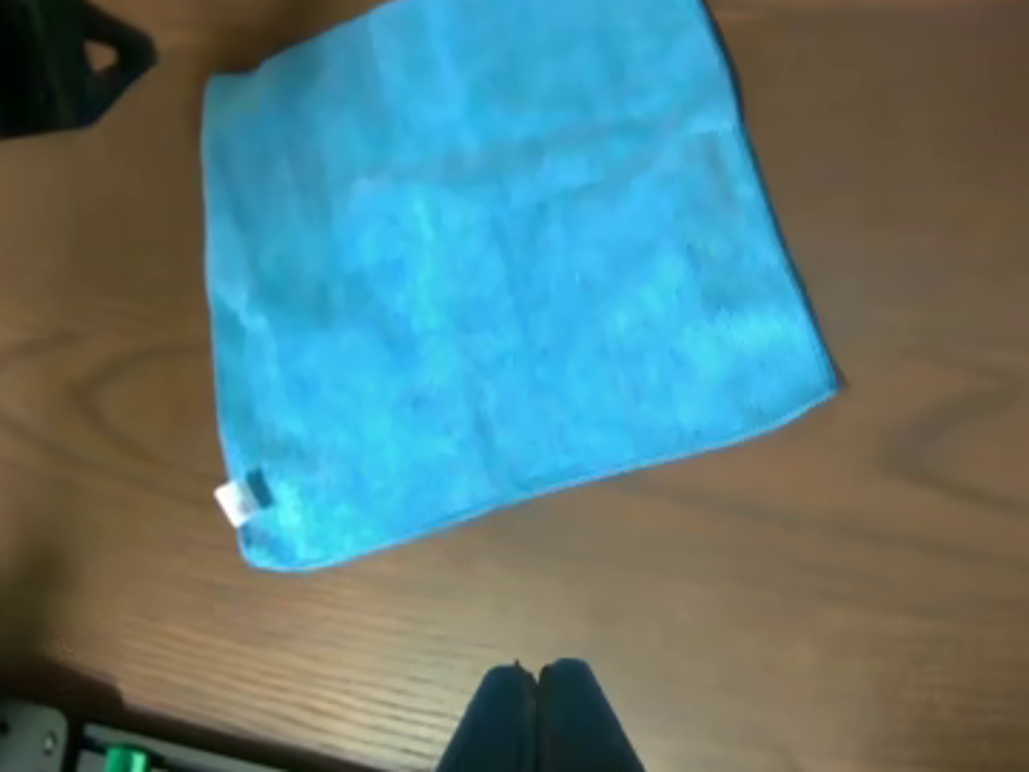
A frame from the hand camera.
Would you say the cloth located at <511, 320> is wider than 20 cm?
yes
distance camera the cloth located at <511, 320>
approximately 45.9 cm
Straight-line distance, the cloth located at <511, 320> to the white tag located at <238, 505>?
approximately 17.1 cm
